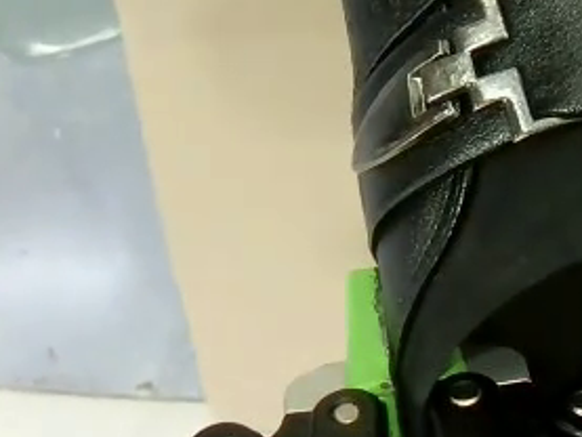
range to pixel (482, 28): 9.5 cm
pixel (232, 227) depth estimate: 45.3 cm
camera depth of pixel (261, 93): 40.5 cm
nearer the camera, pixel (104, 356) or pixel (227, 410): pixel (227, 410)
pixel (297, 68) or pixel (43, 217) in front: pixel (297, 68)
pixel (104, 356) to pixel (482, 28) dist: 175.9 cm
